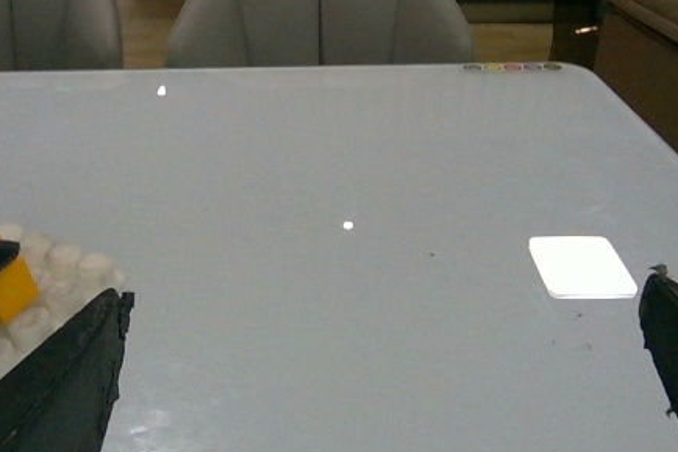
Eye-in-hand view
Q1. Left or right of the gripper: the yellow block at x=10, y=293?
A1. left

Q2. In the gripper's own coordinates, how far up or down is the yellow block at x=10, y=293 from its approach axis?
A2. down: 0.22 metres

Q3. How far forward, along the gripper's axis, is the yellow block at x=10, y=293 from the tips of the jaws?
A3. approx. 0.24 metres

